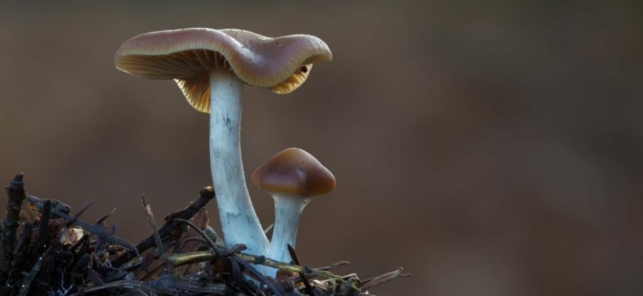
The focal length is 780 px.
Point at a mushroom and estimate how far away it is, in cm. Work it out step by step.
Position in the image: (220, 98)
Opposite edges: (209, 30), (259, 253)
Apparent size = √((259 − 209)² + (253 − 30)²) = 229 px
Physical size ≈ 4.7 cm
Depth = focal length × physical size ÷ apparent size = 780 × 4.7 ÷ 229 = 16.0 cm
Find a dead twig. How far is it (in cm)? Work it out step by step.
Position in the image: (179, 215)
Opposite edges: (138, 250), (213, 190)
Apparent size = √((213 − 138)² + (250 − 190)²) = 96 px
Physical size ≈ 1.9 cm
Depth = focal length × physical size ÷ apparent size = 780 × 1.9 ÷ 96 = 15.4 cm
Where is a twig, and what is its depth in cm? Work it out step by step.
Position in the image: (249, 259)
Opposite edges: (172, 254), (341, 277)
Apparent size = √((341 − 172)² + (277 − 254)²) = 171 px
Physical size ≈ 2.9 cm
Depth = focal length × physical size ÷ apparent size = 780 × 2.9 ÷ 171 = 13.2 cm
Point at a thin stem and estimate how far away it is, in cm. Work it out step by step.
Position in the image: (232, 164)
Opposite edges: (217, 71), (248, 251)
Apparent size = √((248 − 217)² + (251 − 71)²) = 183 px
Physical size ≈ 3.8 cm
Depth = focal length × physical size ÷ apparent size = 780 × 3.8 ÷ 183 = 16.2 cm
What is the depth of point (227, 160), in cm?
16.1
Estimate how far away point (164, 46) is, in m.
0.142
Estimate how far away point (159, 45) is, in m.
0.143
